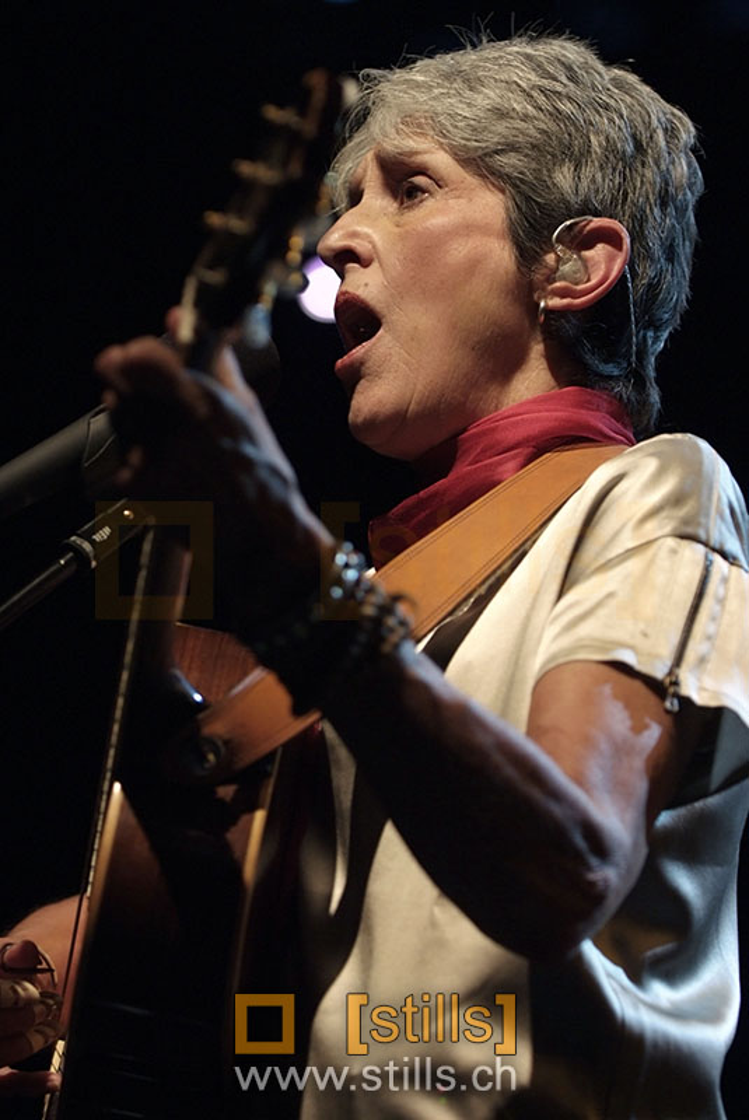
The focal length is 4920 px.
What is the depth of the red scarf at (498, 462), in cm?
268.0
